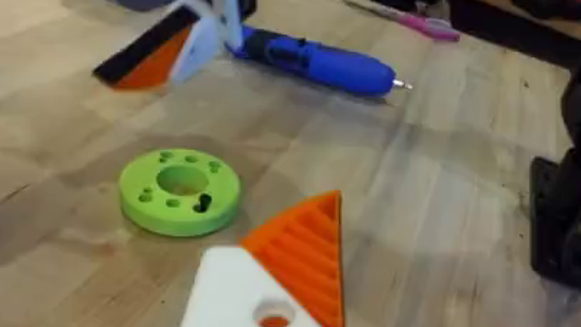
1. How far is pixel (529, 172) from where the picture was taken?
22.2 inches
2. What's the distance from my viewpoint to pixel (366, 294)?
14.6 inches
3. Report the depth value at pixel (327, 121).
22.3 inches
4. Ranking pixel (167, 311) and pixel (480, 68) by distance from the camera, which comes out farther?
pixel (480, 68)
5. How much farther off is pixel (214, 166) than pixel (36, 228)?
2.5 inches
